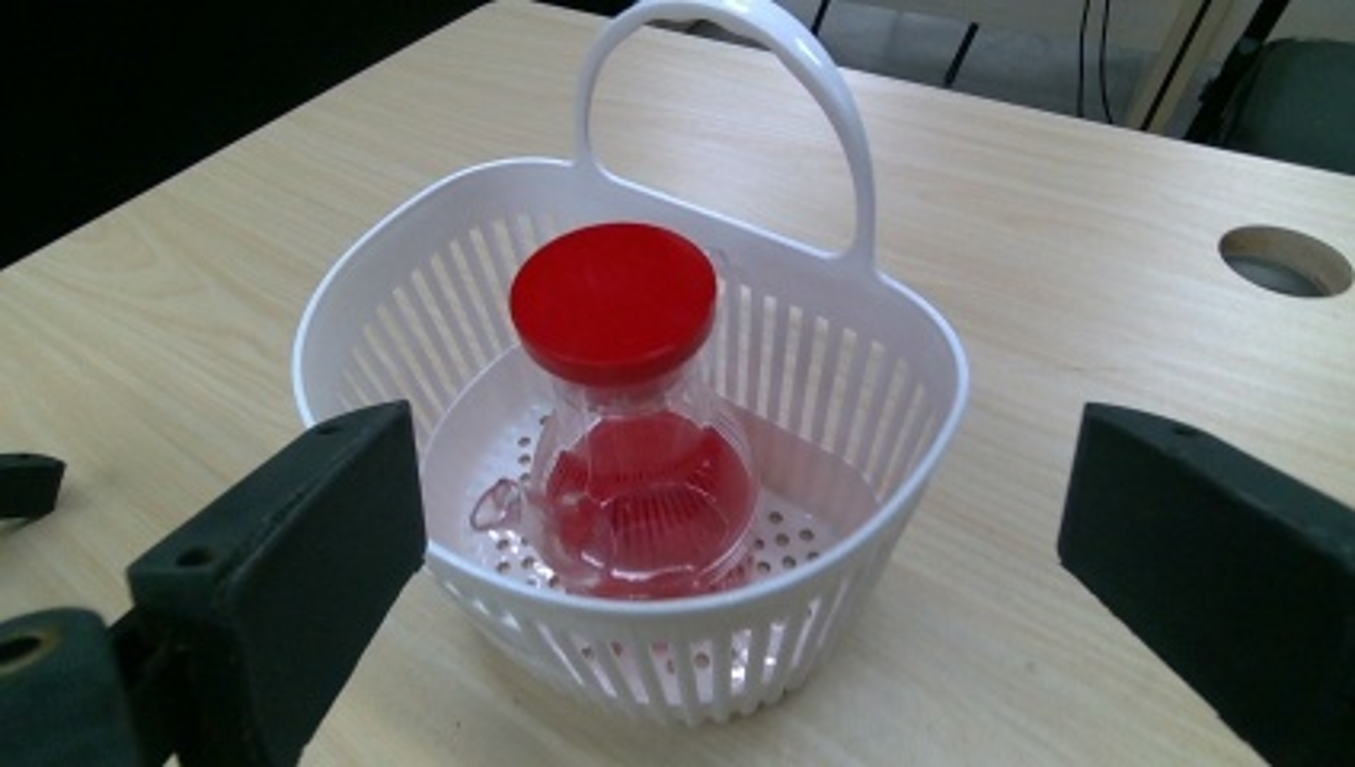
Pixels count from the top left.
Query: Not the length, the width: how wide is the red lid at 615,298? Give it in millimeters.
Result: Around 42 mm, I'd say.
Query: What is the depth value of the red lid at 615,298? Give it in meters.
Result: Its depth is about 0.142 m.
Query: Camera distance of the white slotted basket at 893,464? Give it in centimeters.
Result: 19.0 cm or so.
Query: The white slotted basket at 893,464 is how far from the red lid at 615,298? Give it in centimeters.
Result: About 9.5 cm apart.
